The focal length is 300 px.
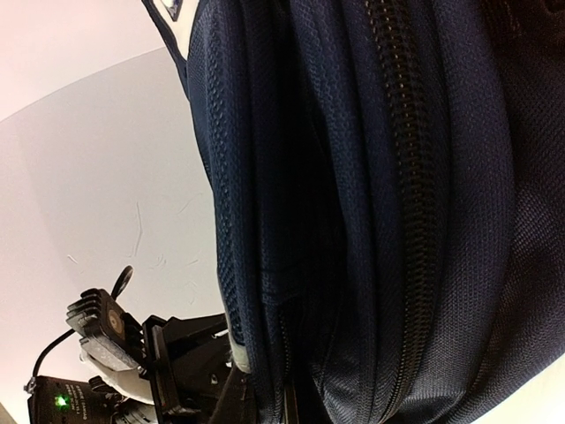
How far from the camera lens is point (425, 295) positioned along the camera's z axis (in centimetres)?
7.6

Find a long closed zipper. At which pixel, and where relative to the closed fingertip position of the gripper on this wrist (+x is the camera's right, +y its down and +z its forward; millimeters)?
(411, 203), offset (30, -53, -26)

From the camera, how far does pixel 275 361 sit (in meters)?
0.07

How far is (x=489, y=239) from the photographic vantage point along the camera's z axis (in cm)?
7.2

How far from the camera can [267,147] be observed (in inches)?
2.62

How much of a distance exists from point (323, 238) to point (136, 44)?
65.7 centimetres

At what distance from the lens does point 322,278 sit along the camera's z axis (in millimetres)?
80

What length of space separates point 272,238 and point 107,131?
66.2 centimetres

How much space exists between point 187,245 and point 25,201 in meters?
0.41

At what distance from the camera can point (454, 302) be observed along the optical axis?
80 millimetres

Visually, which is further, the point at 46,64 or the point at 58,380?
the point at 46,64

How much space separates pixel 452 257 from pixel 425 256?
0.043 ft

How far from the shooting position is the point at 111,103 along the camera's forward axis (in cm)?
58.3

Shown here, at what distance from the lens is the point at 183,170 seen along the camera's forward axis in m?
0.64

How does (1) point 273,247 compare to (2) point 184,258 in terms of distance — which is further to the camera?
(2) point 184,258

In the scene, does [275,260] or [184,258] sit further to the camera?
[184,258]

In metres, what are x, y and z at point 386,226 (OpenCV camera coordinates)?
(0.027, 0.003, 0.071)

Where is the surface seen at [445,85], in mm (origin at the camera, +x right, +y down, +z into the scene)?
(41, -31, 62)
